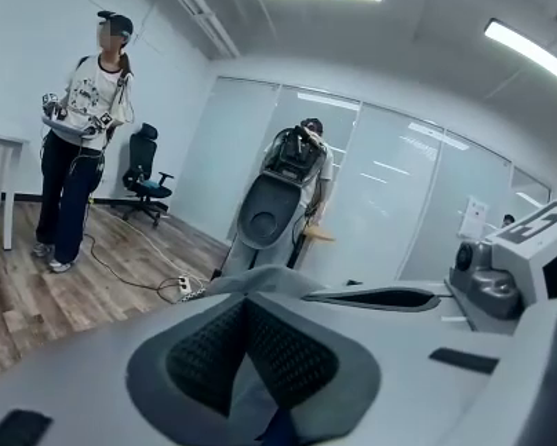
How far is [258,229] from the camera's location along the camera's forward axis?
1.213 m

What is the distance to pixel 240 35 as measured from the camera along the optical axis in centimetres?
242.7

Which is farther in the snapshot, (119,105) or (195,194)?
(195,194)

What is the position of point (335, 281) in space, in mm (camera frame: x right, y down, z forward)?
(671, 685, 2430)

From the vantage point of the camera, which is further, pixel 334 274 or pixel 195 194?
pixel 195 194

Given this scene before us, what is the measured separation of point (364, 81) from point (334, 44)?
27.51 inches

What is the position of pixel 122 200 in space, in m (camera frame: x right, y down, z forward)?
(-2.002, -0.247, 2.196)

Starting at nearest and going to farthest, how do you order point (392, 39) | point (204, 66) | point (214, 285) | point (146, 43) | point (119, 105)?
1. point (214, 285)
2. point (119, 105)
3. point (146, 43)
4. point (392, 39)
5. point (204, 66)

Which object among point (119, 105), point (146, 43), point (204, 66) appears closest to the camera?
point (119, 105)

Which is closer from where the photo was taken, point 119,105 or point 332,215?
point 119,105

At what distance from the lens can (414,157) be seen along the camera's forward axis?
2.138 metres

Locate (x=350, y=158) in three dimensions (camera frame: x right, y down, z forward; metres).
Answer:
(0.848, -0.715, 2.298)

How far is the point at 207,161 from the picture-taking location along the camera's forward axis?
2682 mm

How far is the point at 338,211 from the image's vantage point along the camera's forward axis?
2375 millimetres

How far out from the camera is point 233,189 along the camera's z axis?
2.624 meters

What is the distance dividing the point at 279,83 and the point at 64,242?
2838 mm

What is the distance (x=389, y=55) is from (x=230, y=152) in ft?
8.081

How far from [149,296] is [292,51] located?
3.242 m

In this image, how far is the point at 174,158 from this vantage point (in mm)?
2685

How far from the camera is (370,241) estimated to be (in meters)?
2.320

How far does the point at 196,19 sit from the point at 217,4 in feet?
1.831

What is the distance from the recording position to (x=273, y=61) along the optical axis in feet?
7.775

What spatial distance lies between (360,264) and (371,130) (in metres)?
1.545
